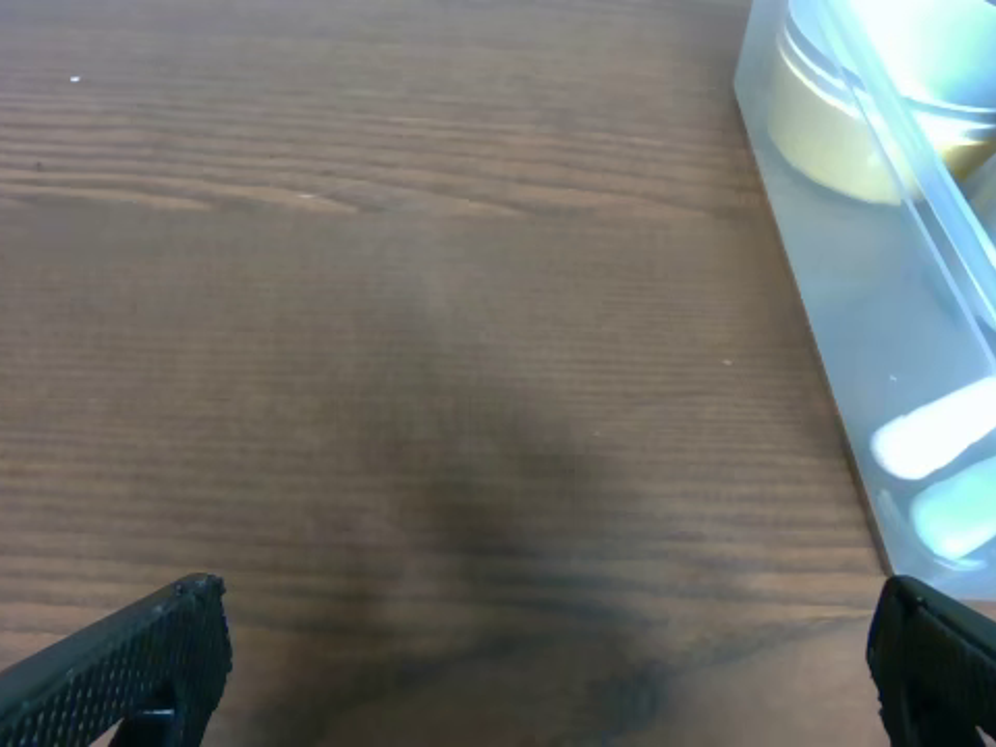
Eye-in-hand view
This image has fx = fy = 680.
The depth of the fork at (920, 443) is 19.8 centimetres.
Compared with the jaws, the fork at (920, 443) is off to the right.
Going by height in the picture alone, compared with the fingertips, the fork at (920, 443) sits higher.
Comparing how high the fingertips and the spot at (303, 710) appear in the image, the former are higher.
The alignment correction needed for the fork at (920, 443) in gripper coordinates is 11.3 centimetres to the right and 3.3 centimetres down.
